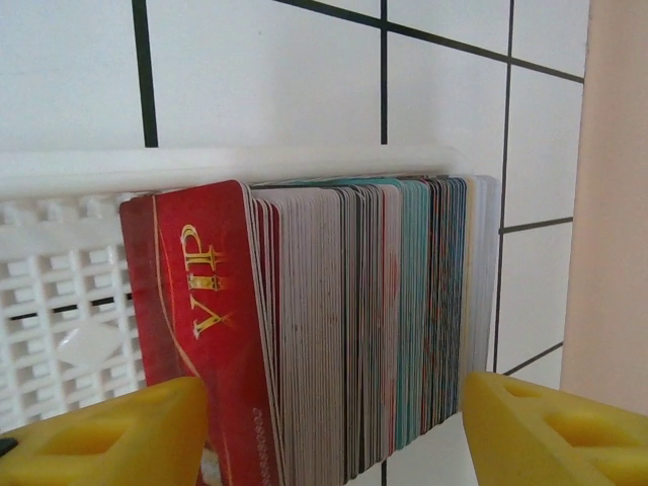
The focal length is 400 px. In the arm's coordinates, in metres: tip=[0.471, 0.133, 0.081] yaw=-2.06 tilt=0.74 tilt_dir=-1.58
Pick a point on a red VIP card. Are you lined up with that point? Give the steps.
Red VIP card: at (192, 260)
Going straight down, the gripper lands at: (311, 382)
Error right in the picture: about -0.022 m
Error up in the picture: about 0.031 m
Picture right, in the arm's axes = (cos(yaw), sin(yaw)) = (cos(-2.06), sin(-2.06)) = (-0.470, -0.883)
Picture up, in the arm's axes = (-sin(yaw), cos(yaw)) = (0.883, -0.470)
Move = error right * picture right + error up * picture up = -0.022 * (-0.470, -0.883) + 0.031 * (0.883, -0.470) = (0.038, 0.005) m
New position = tip + move = (0.471, 0.133) + (0.038, 0.005) = (0.509, 0.138) m
Distance to move = sqrt(0.038^2 + 0.005^2) = 0.038 m
Lined up (within 0.02 m)? 0.038 >= 0.02, so no
